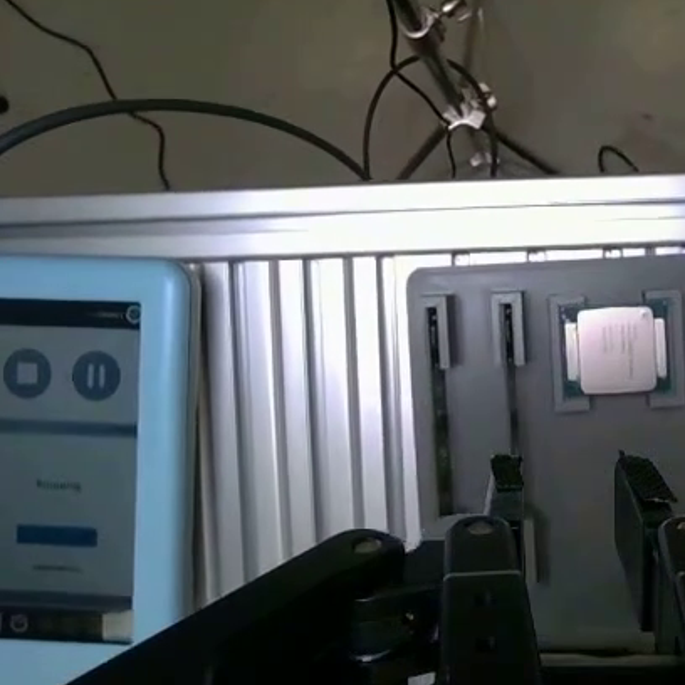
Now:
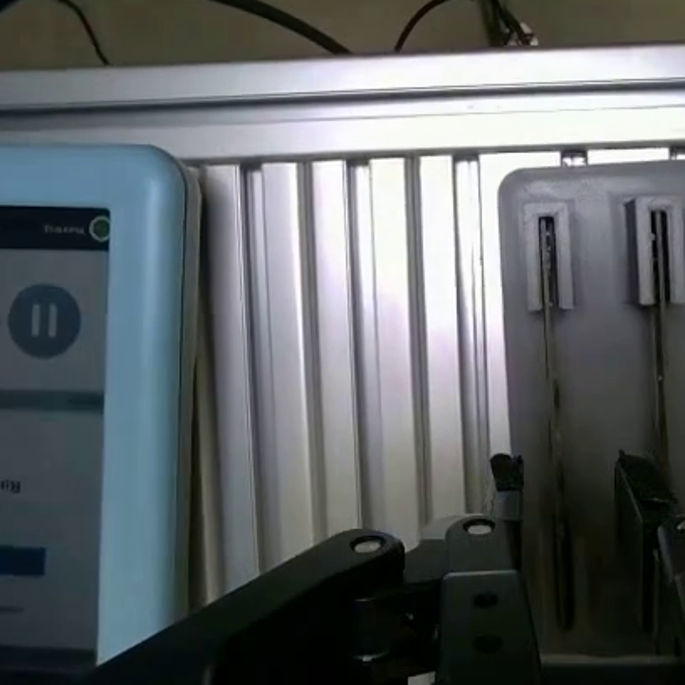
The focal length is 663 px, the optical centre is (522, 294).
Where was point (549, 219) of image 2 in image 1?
[433, 309]
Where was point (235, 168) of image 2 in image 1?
[225, 264]
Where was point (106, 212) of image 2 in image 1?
[138, 304]
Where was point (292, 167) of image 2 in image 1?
[265, 263]
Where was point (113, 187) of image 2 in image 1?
[142, 287]
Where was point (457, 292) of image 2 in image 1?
[379, 352]
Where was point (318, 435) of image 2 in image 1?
[282, 451]
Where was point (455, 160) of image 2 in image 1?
[379, 258]
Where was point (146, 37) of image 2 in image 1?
[152, 75]
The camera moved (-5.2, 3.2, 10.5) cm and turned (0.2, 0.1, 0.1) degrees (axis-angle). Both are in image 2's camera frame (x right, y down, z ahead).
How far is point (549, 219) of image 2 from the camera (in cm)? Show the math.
Same point in image 1: (433, 309)
Lens distortion: small
With the camera's turn undone = (433, 309) rotated by (-0.2, -0.1, -0.1) degrees = (432, 311)
Disparity in x = 432 - 549 = -117 px
Pixels from centre = 432 - 522 = -90 px
Depth = (focal length · move right - pixels from centre · move ahead) / disparity = (663 · (-5.2) - (-90) · 10.5) / (-117) = (-3447.6 - (-945)) / (-117) = -2502.6 / (-117) = 21.4 cm
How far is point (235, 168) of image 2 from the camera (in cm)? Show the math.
Same point in image 1: (225, 264)
Lens distortion: small
With the camera's turn undone = (225, 264) rotated by (-0.2, -0.1, -0.1) degrees = (224, 267)
Disparity in y = 267 - 168 = 99 px
Pixels from centre = 267 - 294 = -27 px
Depth = (focal length · move down - pixels from centre · move ahead) / disparity = (663 · 3.2 - (-27) · 10.5) / 99 = (2121.6 - (-283.5)) / 99 = 2405.1 / 99 = 24.3 cm
